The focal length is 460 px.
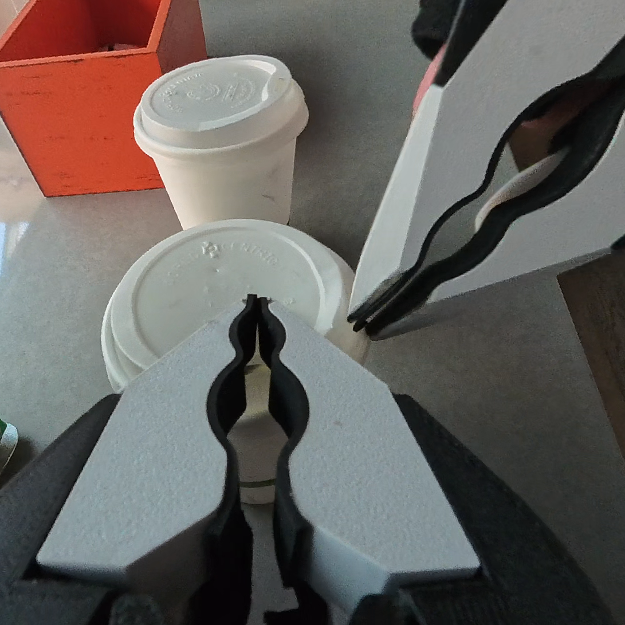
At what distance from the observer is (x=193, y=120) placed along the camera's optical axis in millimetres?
229

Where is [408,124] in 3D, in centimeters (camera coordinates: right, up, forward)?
(8.1, 16.6, 44.8)

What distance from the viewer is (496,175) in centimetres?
36.9

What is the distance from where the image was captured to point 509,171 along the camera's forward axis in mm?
374

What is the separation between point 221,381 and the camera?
9.7cm

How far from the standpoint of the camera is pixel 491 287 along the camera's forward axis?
0.135 m

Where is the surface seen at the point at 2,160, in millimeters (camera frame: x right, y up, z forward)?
(-299, 144, 425)

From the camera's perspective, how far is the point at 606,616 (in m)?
0.059

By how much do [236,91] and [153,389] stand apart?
0.652ft

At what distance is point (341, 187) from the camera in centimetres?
38.7

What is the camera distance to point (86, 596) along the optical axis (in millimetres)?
54

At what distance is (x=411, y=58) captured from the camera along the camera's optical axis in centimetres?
53.4

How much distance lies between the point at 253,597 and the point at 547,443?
0.164 m

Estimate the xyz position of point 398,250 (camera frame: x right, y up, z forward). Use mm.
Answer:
(22, 16, 132)
